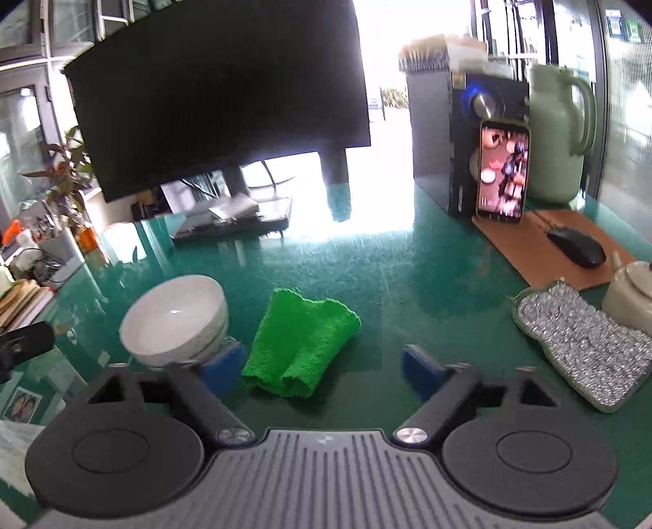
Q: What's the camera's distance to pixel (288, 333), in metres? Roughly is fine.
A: about 0.27 metres
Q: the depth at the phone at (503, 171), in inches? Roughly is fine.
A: about 14 inches
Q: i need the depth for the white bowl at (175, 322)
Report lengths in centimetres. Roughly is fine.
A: about 27 centimetres
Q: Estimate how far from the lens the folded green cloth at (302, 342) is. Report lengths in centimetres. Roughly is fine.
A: about 26 centimetres
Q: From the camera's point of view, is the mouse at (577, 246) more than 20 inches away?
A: no
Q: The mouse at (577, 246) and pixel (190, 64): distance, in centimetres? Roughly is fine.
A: about 63 centimetres
